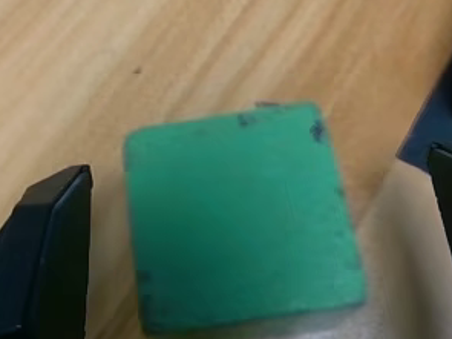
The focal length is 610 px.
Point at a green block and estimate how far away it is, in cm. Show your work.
Pixel: (242, 232)
Opposite edges: (132, 243), (347, 207)
Span in the image = sqrt((347 - 132)^2 + (243 - 207)^2) = 218 px
Actual span ≈ 4.3 cm
Distance = focal length * actual span / span in the image = 610 * 4.3 / 218 = 12.0 cm
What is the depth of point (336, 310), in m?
0.117
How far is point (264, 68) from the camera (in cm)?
17.0
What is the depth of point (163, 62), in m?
0.172
